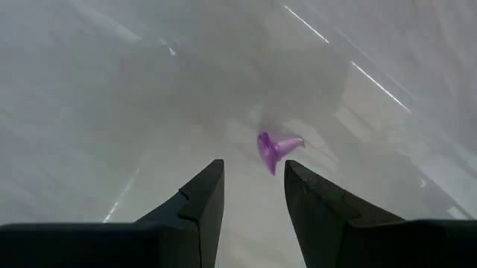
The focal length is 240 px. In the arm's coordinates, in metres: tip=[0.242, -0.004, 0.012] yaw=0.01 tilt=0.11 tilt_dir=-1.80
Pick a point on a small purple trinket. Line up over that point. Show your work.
Small purple trinket: pixel (276, 147)
Going straight down, the gripper lands at: (257, 155)
Gap right in the picture ≈ 0.009 m
Gap up in the picture ≈ 0.004 m
Picture right, in the arm's axes = (cos(yaw), sin(yaw)) = (cos(0.01), sin(0.01)) = (1.000, 0.010)
Picture up, in the arm's axes = (-sin(yaw), cos(yaw)) = (-0.010, 1.000)
Move = gap right × picture right + gap up × picture up = 0.009 × (1.000, 0.010) + 0.004 × (-0.010, 1.000) = (0.009, 0.004) m
Target = tip + move = (0.242, -0.004) + (0.009, 0.004) = (0.251, 0.000) m
Distance to move = √(0.009² + 0.004²) = 0.010 m
Lined up already (within 0.02 m)? 0.010 < 0.02, so yes
